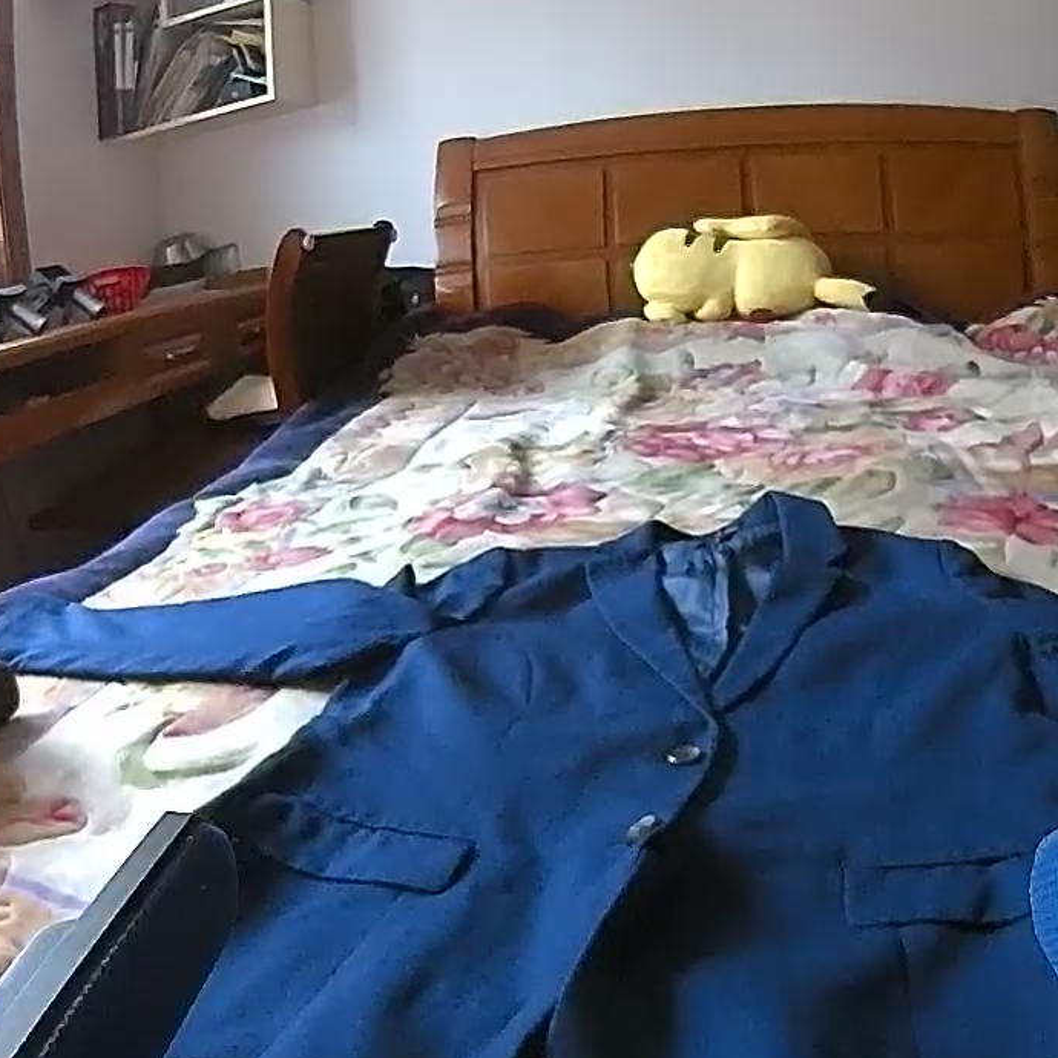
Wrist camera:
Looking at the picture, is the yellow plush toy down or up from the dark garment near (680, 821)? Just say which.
Up.
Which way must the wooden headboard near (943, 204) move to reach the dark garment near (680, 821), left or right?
Left.
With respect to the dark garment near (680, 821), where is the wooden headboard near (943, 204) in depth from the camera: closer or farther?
Farther.
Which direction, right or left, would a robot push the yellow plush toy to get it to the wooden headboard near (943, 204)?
Right.
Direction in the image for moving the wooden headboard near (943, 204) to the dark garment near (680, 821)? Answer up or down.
Down.
